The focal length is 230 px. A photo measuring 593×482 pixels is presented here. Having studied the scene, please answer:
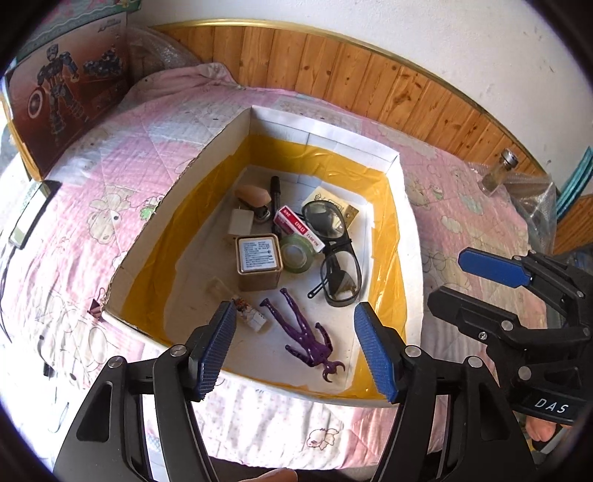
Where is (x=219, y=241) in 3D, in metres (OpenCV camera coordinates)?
(-0.096, -0.006, 0.289)

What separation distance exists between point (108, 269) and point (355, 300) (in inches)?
13.20

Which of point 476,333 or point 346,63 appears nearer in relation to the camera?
point 476,333

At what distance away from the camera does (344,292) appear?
0.902ft

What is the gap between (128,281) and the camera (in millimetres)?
141

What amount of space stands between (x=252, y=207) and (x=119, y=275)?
0.674 feet

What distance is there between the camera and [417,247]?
0.624 ft

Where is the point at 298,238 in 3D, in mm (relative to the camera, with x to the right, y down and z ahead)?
(6, -8, 263)

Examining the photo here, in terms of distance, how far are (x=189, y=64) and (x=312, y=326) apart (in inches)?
29.50

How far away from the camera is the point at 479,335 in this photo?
0.078 m

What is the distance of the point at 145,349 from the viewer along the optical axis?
0.198 meters

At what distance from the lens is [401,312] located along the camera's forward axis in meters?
0.182

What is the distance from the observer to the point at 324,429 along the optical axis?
186mm

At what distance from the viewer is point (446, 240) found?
379 millimetres

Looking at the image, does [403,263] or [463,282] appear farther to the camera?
[463,282]

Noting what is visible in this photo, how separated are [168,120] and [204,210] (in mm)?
363

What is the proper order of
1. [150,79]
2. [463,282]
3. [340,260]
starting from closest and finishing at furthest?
[340,260], [463,282], [150,79]

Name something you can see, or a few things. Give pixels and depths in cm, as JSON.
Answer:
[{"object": "box", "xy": [393, 163], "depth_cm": 28.9}]
